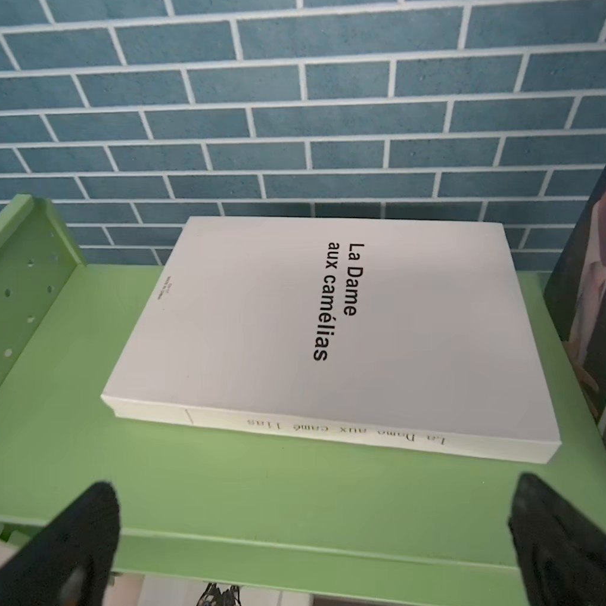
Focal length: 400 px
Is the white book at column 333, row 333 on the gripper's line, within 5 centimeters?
No.
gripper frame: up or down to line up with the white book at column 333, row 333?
Move the gripper down.
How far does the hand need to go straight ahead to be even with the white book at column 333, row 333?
0.161 meters from the fingertips.
